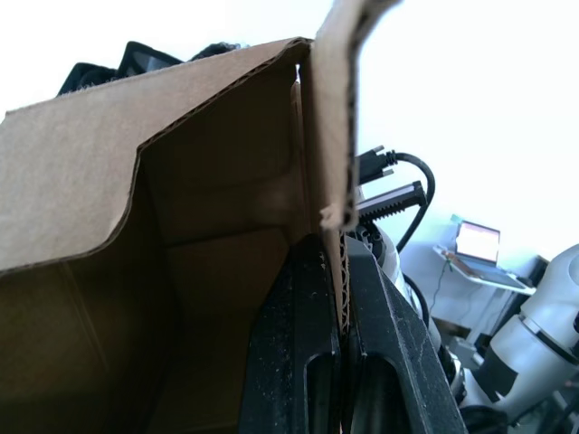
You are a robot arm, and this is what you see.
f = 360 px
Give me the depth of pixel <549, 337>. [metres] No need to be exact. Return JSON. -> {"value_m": 0.30}
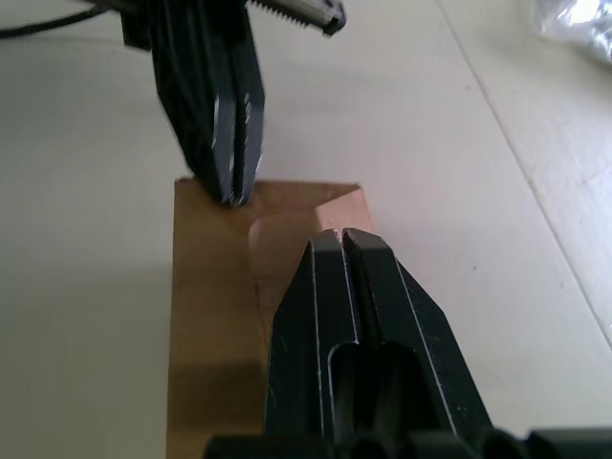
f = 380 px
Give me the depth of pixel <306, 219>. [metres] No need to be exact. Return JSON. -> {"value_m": 0.12}
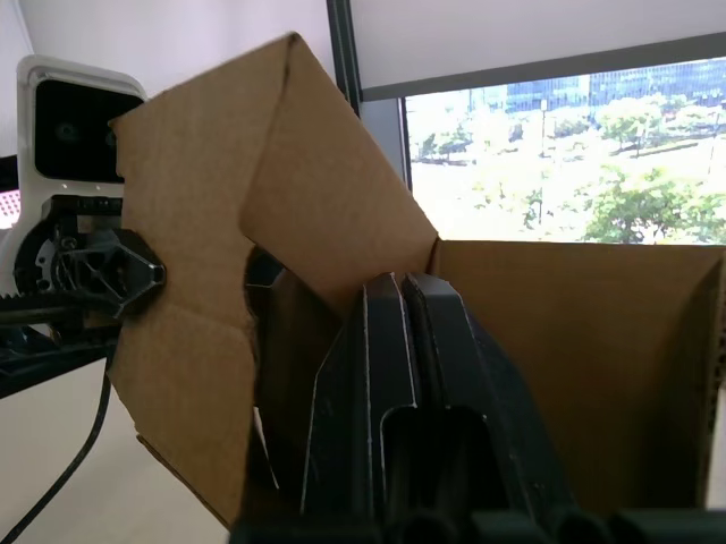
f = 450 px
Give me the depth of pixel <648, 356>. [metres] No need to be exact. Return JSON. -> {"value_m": 0.08}
